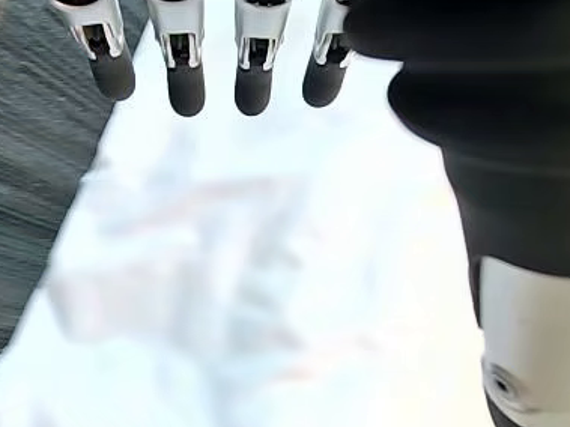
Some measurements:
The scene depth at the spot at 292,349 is 10 inches.
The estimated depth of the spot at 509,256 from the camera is 3 inches.
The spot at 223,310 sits 10 inches from the camera.
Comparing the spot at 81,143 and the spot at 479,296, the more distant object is the spot at 81,143.
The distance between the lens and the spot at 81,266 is 11 inches.
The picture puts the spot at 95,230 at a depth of 11 inches.
